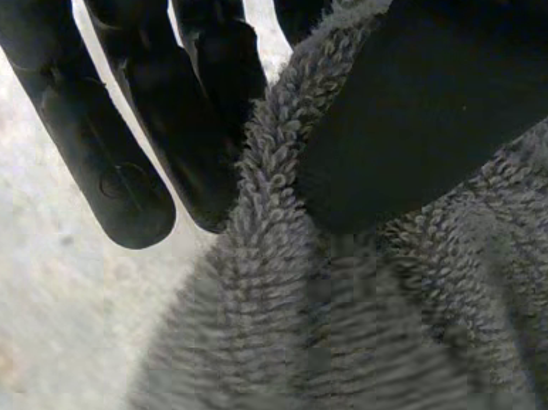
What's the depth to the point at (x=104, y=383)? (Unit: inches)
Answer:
Relative to the camera, the point at (x=104, y=383) sits at a depth of 22.1 inches.
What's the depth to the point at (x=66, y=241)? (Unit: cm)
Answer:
In camera coordinates, the point at (x=66, y=241) has a depth of 60.2 centimeters.
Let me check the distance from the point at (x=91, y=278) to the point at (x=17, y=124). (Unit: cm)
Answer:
The vector from the point at (x=91, y=278) to the point at (x=17, y=124) has a length of 19.6 centimeters.
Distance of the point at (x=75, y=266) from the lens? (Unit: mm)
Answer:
The camera is separated from the point at (x=75, y=266) by 595 millimeters.
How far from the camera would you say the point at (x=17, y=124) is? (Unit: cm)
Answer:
The point at (x=17, y=124) is at a depth of 63.3 centimeters.
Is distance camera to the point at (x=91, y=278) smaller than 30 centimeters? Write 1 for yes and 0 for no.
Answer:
0
